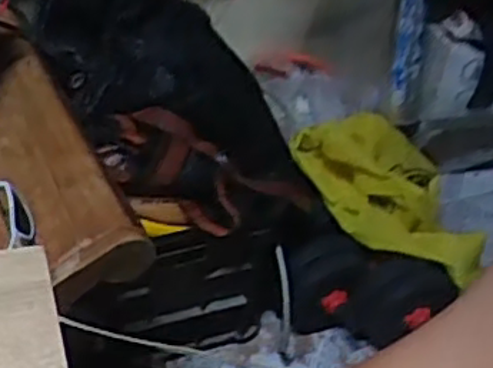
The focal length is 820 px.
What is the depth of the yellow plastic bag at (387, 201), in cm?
146.0
